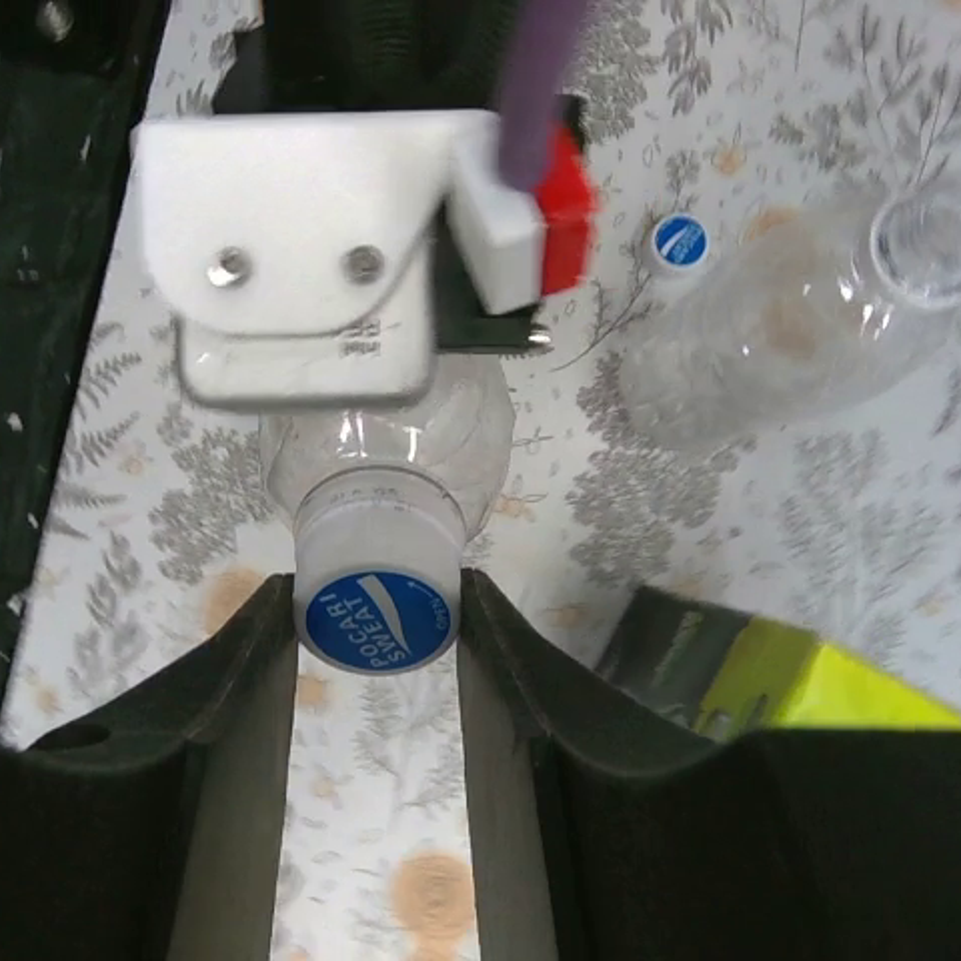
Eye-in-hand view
(1) Is the claim 'the bottle located at <829, 309> is not on the right side of the photo' correct?
Solution: no
(2) Numbering the items starting from the image's right edge, which gets number 1, the cap located at <379, 531> or the bottle located at <829, 309>?
Solution: the bottle
(3) Making a collage where they overlap and the real depth order is kept, which of the bottle located at <829, 309> or the cap located at <379, 531> goes in front?
Solution: the cap
(4) Suppose the photo is turned upside down. Does the cap located at <379, 531> end up nearer the bottom than the bottle located at <829, 309>?
Solution: no
